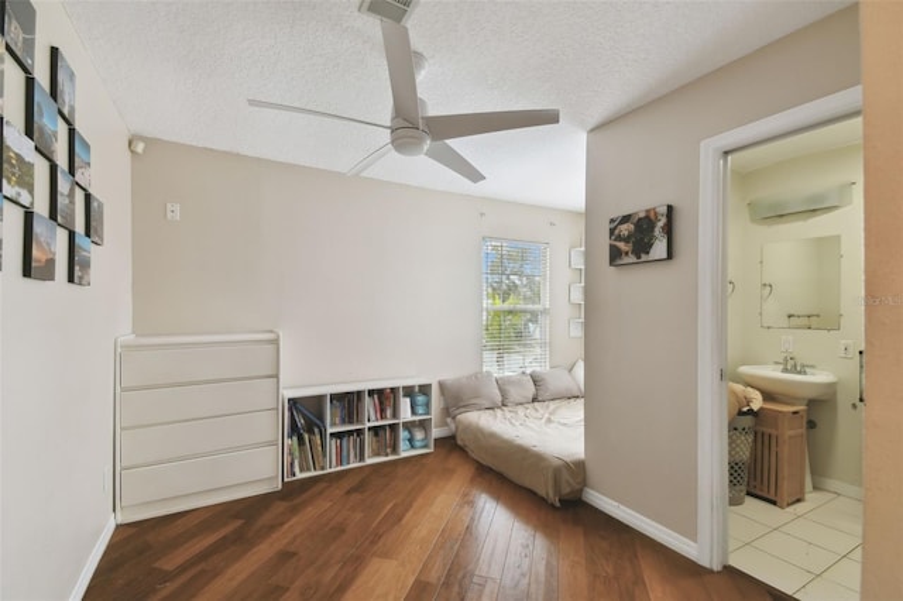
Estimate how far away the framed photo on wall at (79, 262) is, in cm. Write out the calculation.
Opposite edges: (80, 233), (79, 285)
Physical size ≈ 22.2 cm
Size in pixels = √((80 − 79)² + (285 − 233)²) = 52 px
Focal length ≈ 420 px
Depth = focal length × physical size / size in pixels = 420 × 22.2 / 52 = 179.3 cm
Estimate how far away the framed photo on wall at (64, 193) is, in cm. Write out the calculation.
Opposite edges: (63, 169), (62, 227)
Physical size ≈ 22.2 cm
Size in pixels = √((63 − 62)² + (227 − 169)²) = 58 px
Depth = focal length × physical size / size in pixels = 420 × 22.2 / 58 = 160.8 cm
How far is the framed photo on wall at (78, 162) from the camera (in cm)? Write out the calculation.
Opposite edges: (79, 131), (79, 185)
Physical size ≈ 23.1 cm
Size in pixels = 185 − 131 = 54 px
Depth = focal length × physical size / size in pixels = 420 × 23.1 / 54 = 179.7 cm
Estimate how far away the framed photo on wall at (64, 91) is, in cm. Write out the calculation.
Opposite edges: (51, 46), (72, 125)
Physical size ≈ 31.4 cm
Size in pixels = √((72 − 51)² + (125 − 46)²) = 82 px
Depth = focal length × physical size / size in pixels = 420 × 31.4 / 82 = 160.8 cm
